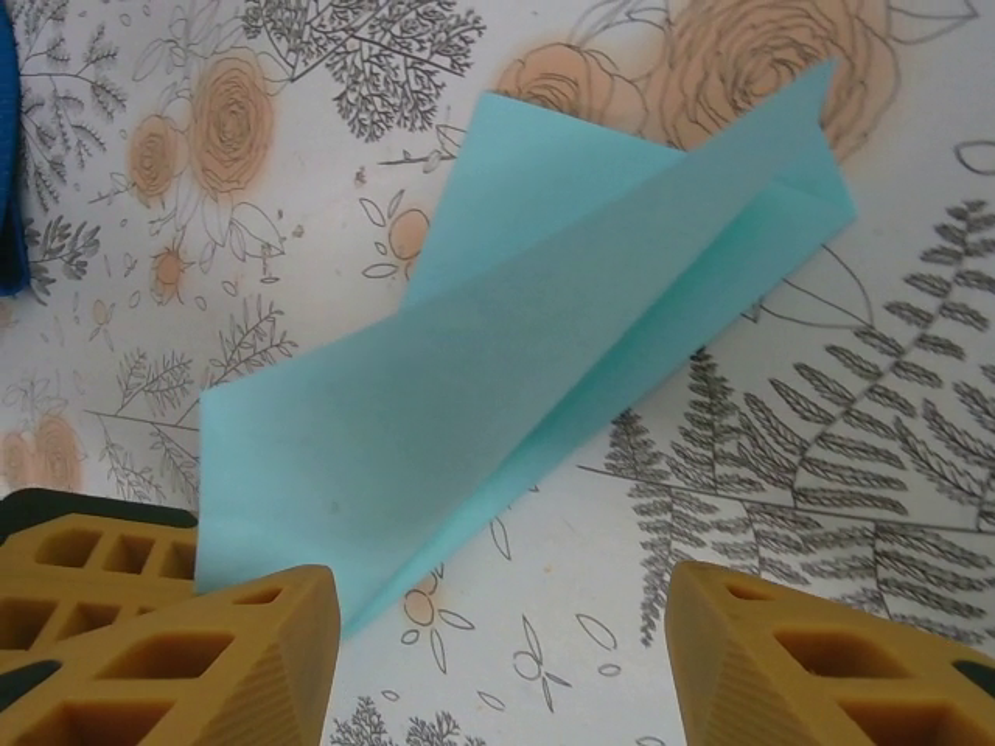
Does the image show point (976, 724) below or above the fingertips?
In the image, point (976, 724) is below the fingertips.
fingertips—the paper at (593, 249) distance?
5.6 centimeters away.
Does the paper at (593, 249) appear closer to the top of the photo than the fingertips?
Yes.
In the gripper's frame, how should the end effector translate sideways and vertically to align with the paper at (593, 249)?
Go 1.5 centimeters right and 4.6 centimeters up.
